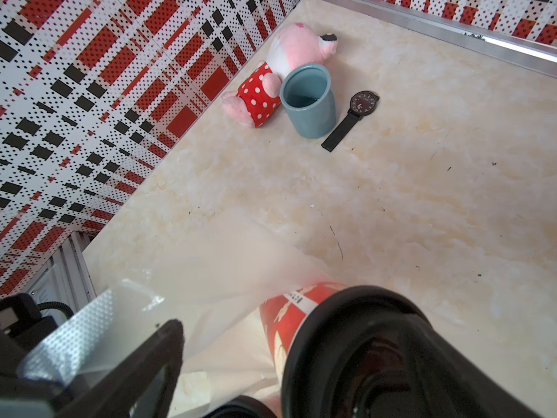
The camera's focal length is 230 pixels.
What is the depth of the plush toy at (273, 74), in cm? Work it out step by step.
Actual size ≈ 17.5 cm
Opposite edges: (231, 117), (315, 33)
Size in the image = √((315 - 231)² + (117 - 33)²) = 119 px
Distance = focal length × actual size / size in the image = 230 × 17.5 / 119 = 33.8 cm
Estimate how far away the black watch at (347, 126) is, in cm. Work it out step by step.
Actual size ≈ 10.4 cm
Opposite edges: (334, 148), (371, 91)
Size in the image = √((371 - 334)² + (148 - 91)²) = 68 px
Distance = focal length × actual size / size in the image = 230 × 10.4 / 68 = 35.2 cm
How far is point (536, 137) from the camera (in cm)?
28.4
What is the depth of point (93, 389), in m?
0.060
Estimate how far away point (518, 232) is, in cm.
26.1
